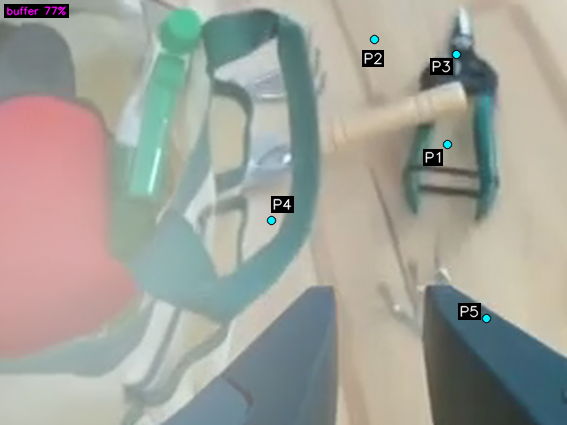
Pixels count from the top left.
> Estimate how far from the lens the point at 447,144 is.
15.8 inches.
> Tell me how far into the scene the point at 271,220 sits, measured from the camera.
15.4 inches.
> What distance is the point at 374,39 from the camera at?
18.0 inches.
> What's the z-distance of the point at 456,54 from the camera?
16.9 inches.
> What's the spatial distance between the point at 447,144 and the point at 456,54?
2.7 inches.
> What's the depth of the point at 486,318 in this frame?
3.5 inches.
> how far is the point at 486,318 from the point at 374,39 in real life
15.4 inches.
